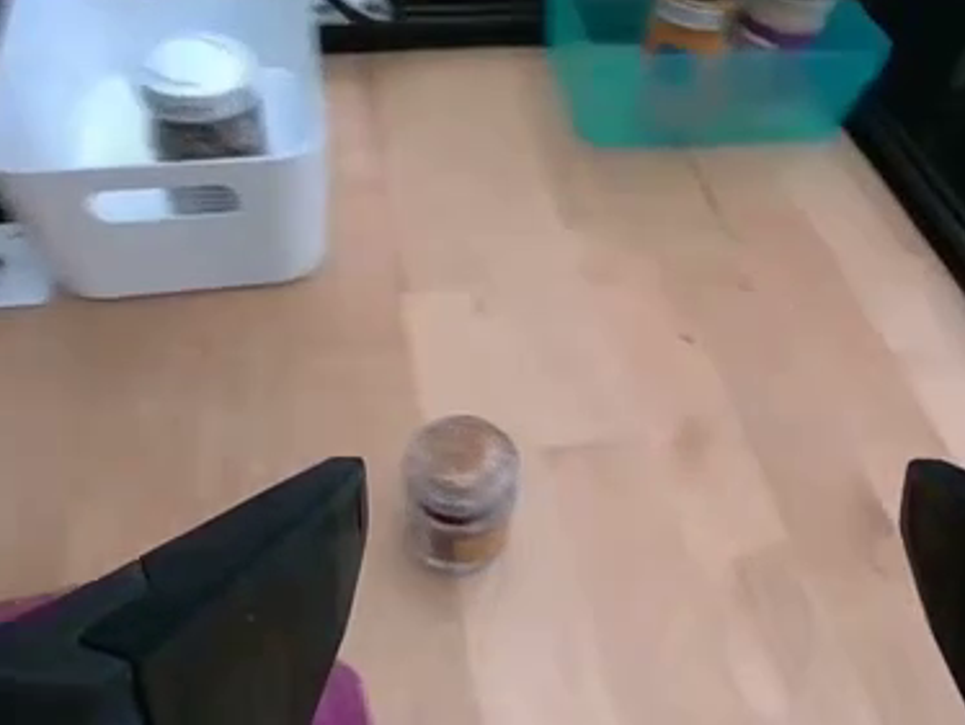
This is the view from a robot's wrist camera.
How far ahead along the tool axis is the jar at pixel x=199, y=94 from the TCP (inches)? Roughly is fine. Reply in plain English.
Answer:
The along-axis distance from the fingertips to the jar at pixel x=199, y=94 works out to 9 in.
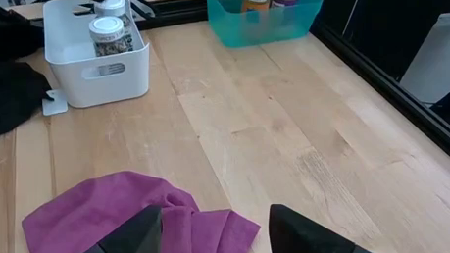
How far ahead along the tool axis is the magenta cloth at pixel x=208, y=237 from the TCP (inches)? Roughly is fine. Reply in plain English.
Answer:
The along-axis distance from the fingertips to the magenta cloth at pixel x=208, y=237 works out to 6 in.
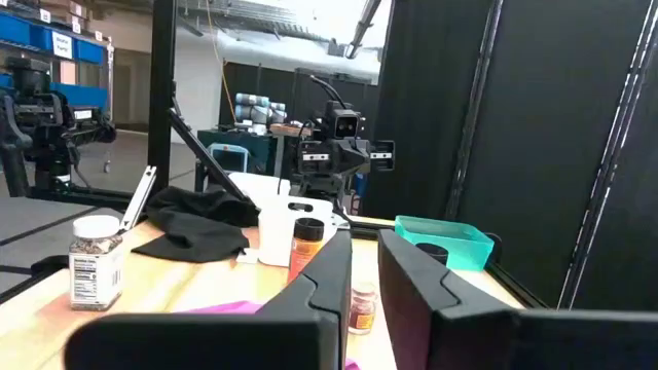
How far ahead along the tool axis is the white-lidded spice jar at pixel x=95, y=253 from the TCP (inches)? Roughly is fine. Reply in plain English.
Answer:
The along-axis distance from the fingertips to the white-lidded spice jar at pixel x=95, y=253 works out to 9 in.
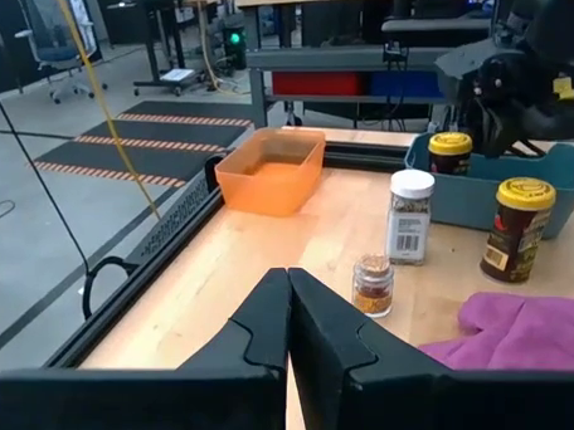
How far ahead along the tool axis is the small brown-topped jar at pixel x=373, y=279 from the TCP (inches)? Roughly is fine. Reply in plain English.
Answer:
The along-axis distance from the fingertips to the small brown-topped jar at pixel x=373, y=279 works out to 10 in.
